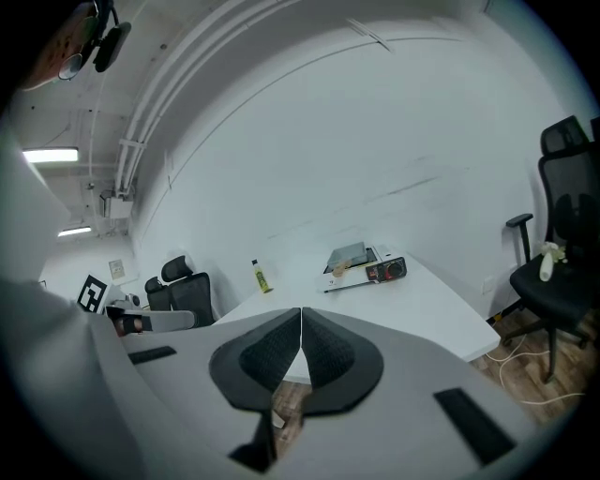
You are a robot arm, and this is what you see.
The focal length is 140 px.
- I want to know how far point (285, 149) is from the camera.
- About 77.6 centimeters
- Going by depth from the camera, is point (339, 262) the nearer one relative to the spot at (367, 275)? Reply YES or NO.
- NO
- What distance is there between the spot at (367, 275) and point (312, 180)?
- About 56.2 centimeters
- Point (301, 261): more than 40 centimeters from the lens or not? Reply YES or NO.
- YES
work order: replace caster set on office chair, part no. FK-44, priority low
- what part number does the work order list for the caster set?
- the part number listed is FK-44.
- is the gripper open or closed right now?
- it looks closed, with the two black fingertips meeting in the middle.
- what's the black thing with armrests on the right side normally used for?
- it's an office chair, so it's for sitting on.
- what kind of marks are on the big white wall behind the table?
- there are some dark, streaky scuff marks on it.
